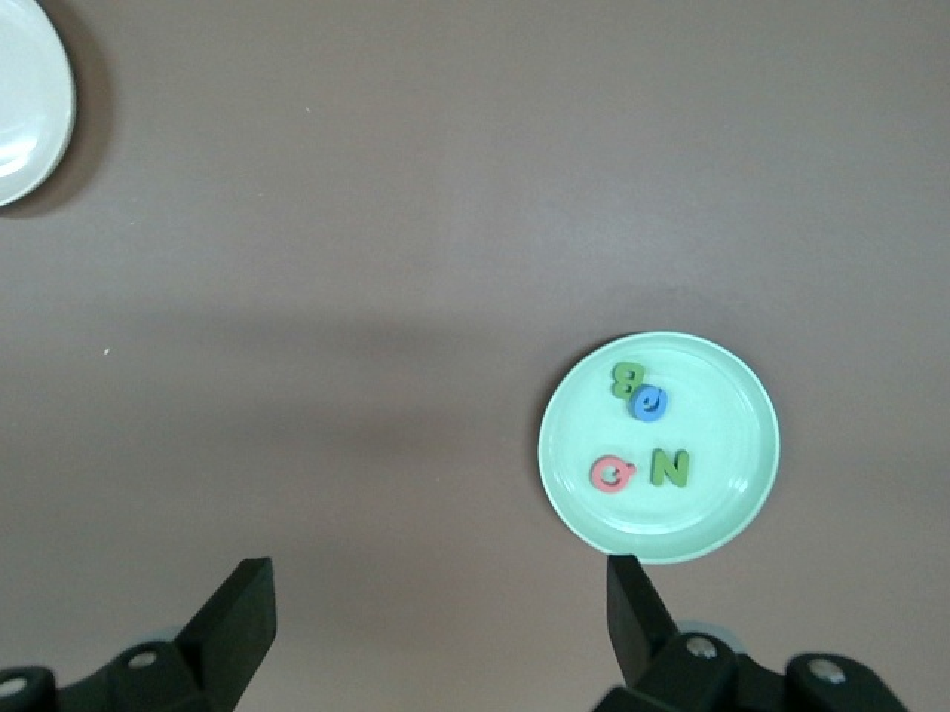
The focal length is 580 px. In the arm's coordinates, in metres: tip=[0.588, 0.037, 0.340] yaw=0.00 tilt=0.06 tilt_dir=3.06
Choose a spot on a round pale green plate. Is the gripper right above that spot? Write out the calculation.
Round pale green plate: at (720, 419)
Where the gripper would land: (487, 383)
Error right in the picture ~ 0.199 m
Error up in the picture ~ -0.031 m
Picture right, in the arm's axes = (cos(yaw), sin(yaw)) = (cos(0.00), sin(0.00)) = (1.000, 0.000)
Picture up, in the arm's axes = (-sin(yaw), cos(yaw)) = (0.000, 1.000)
Move = error right * picture right + error up * picture up = 0.199 * (1.000, 0.000) + (-0.031) * (0.000, 1.000) = (0.199, -0.031) m
New position = tip + move = (0.588, 0.037) + (0.199, -0.031) = (0.787, 0.006) m
Length of the move = sqrt(0.199**2 + (-0.031)**2) = 0.201 m
Lined up (within 0.02 m)? 0.201 >= 0.02, so no
